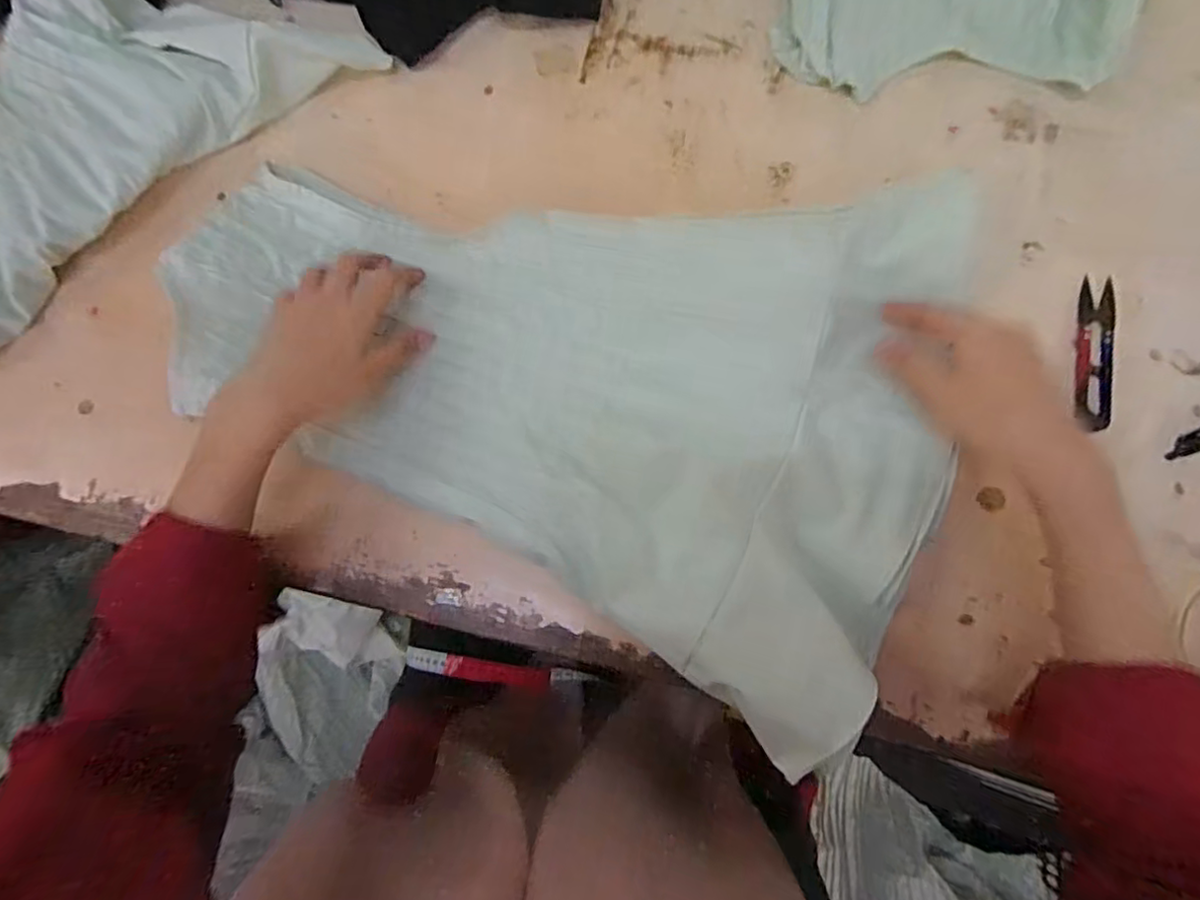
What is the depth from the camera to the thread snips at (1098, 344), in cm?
43.1
